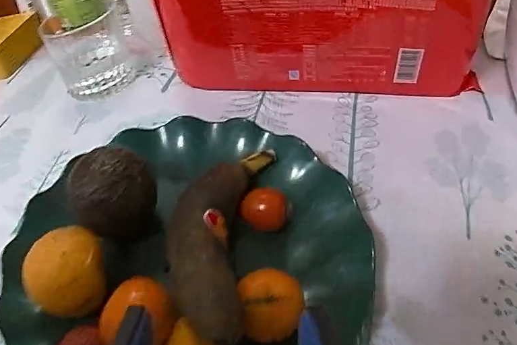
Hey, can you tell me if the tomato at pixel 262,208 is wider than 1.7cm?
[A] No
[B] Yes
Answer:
B
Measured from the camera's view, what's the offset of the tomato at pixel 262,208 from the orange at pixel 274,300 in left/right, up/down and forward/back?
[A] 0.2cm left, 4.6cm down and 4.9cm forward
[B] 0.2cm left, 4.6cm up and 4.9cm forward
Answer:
B
